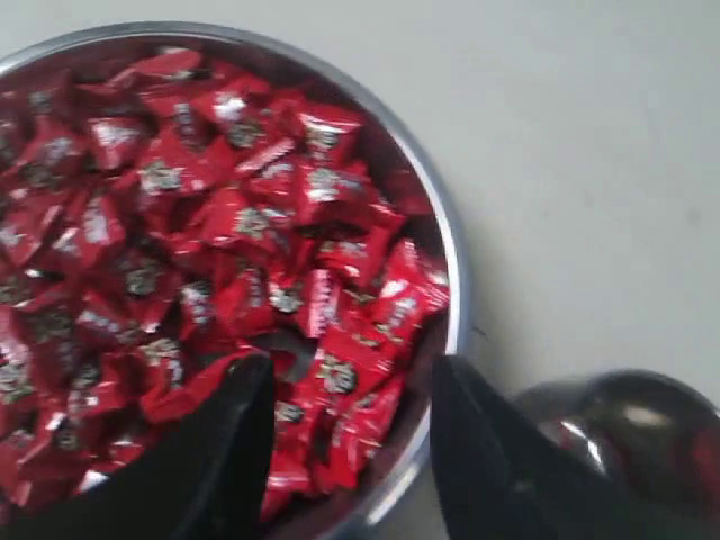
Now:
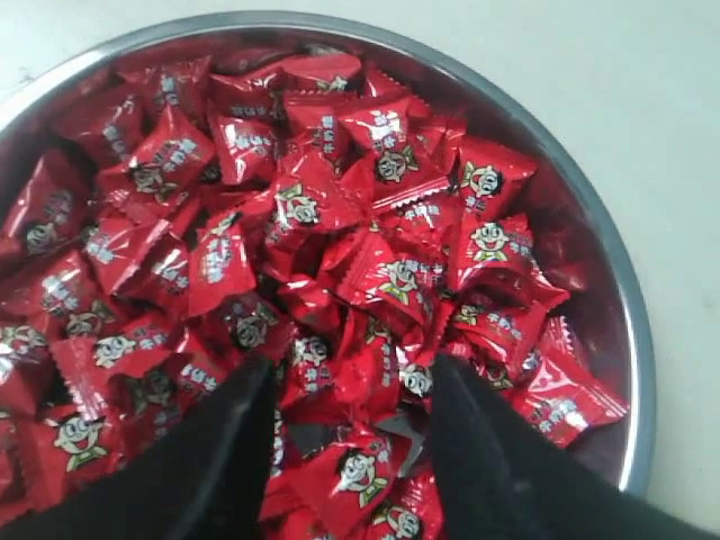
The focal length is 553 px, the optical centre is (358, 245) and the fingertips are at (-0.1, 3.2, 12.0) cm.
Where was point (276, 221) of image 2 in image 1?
[141, 190]
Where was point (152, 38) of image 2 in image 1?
[14, 64]
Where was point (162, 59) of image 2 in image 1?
[27, 78]
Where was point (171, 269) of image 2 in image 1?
[68, 243]
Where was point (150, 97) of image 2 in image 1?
[24, 109]
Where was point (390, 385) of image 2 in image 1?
[261, 308]
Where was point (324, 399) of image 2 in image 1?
[213, 328]
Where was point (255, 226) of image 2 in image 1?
[126, 198]
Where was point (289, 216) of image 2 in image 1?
[153, 185]
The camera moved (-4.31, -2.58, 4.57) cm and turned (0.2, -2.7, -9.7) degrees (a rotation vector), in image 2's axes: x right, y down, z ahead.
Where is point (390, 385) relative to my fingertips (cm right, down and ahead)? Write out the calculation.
In image 1: (261, 308)
Lens distortion: small
With the camera's turn undone = (261, 308) rotated by (-0.2, 2.7, 9.7) degrees = (278, 295)
Parallax in x = 278 - 390 = -112 px
Pixels from centre = 278 - 358 = -80 px
Depth = (focal length * move right - pixels from centre * move ahead) / parallax = (553 * (-4.31) - (-80) * 4.57) / (-112) = (-2383.43 - (-365.6)) / (-112) = -2017.83 / (-112) = 18.0 cm
Right of the camera = (x - centre x) * depth / focal length = (390 - 358) * 18.0 / 553 = 1.0 cm
Down from the camera = (y - centre y) * depth / focal length = (385 - 245) * 18.0 / 553 = 4.6 cm
Offset = (right, down, depth) - fingertips = (1.0, 4.6, 18.0) - (-0.1, 3.2, 12.0) = (1.1, 1.4, 6.0) cm
Is that point where the fingertips would close? no
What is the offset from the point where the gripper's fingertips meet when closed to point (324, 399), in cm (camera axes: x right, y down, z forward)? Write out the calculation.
In image 1: (213, 328)
Lens distortion: small
With the camera's turn undone = (213, 328) rotated by (-0.2, 2.7, 9.7) degrees = (228, 306)
Parallax in x = 228 - 324 = -96 px
Pixels from centre = 228 - 358 = -130 px
Depth = (focal length * move right - pixels from centre * move ahead) / parallax = (553 * (-4.31) - (-130) * 4.57) / (-96) = (-2383.43 - (-594.1)) / (-96) = -1789.33 / (-96) = 18.6 cm
Right of the camera = (x - centre x) * depth / focal length = (324 - 358) * 18.6 / 553 = -1.1 cm
Down from the camera = (y - centre y) * depth / focal length = (399 - 245) * 18.6 / 553 = 5.2 cm
Offset = (right, down, depth) - fingertips = (-1.1, 5.2, 18.6) - (-0.1, 3.2, 12.0) = (-1.0, 2.0, 6.6) cm
Is that point where the fingertips would close? no
